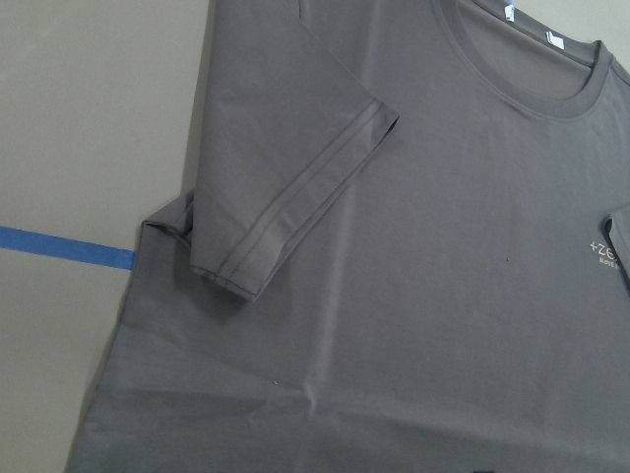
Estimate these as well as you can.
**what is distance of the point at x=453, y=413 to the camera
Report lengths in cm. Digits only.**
28

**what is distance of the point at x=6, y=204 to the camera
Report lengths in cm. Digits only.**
22

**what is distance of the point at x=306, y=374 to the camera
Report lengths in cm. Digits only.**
25

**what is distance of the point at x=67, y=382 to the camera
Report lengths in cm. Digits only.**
21

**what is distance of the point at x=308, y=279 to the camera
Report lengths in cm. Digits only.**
27

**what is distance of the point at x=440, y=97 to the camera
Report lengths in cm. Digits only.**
34

